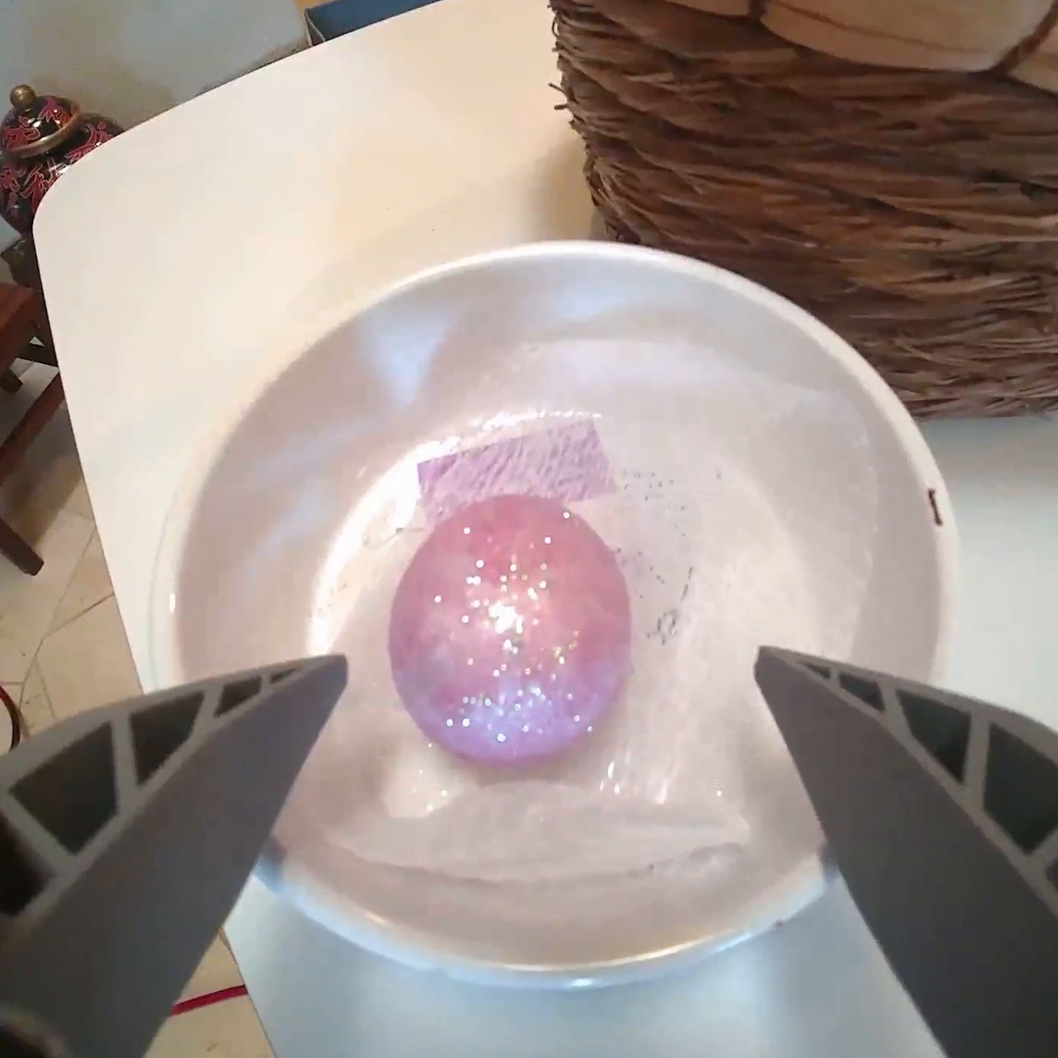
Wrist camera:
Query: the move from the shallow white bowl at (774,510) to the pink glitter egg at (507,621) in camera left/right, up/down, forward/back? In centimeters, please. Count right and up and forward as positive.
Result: -5.6, -1.4, -4.8
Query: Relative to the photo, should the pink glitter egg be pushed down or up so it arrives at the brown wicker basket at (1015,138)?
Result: up
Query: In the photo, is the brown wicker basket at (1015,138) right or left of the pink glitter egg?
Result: right
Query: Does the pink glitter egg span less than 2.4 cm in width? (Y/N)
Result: N
